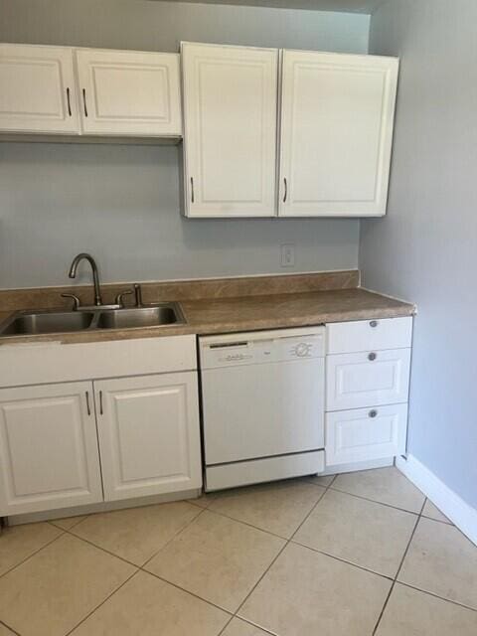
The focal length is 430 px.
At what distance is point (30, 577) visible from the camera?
1.64m

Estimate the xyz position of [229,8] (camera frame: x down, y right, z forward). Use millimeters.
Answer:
(-1539, -47, 2162)

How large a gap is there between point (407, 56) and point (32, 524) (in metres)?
2.74

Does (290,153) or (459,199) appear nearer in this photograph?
(459,199)

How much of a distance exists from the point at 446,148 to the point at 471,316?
71cm

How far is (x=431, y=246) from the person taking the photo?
1937mm

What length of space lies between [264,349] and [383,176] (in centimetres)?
109

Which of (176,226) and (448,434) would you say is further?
(176,226)

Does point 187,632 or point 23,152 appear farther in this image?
point 23,152

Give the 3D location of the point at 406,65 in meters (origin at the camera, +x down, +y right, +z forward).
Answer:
(-1.19, 0.80, 2.05)

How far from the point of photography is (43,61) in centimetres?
180

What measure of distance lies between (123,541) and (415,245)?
1844 mm

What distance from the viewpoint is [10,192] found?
2.13 m

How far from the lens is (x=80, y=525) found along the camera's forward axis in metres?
1.91

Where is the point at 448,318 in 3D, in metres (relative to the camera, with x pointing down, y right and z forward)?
(0.00, 0.90, 1.86)

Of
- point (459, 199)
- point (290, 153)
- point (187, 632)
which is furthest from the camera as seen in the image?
point (290, 153)

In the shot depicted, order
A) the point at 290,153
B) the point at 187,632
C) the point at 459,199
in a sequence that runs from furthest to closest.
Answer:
the point at 290,153 > the point at 459,199 > the point at 187,632

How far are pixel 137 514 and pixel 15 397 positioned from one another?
0.76 meters

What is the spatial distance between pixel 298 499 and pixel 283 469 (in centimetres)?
15

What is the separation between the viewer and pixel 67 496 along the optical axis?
189cm

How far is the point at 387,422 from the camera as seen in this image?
2.19 m

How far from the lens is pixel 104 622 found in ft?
4.75

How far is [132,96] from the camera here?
1.89 m
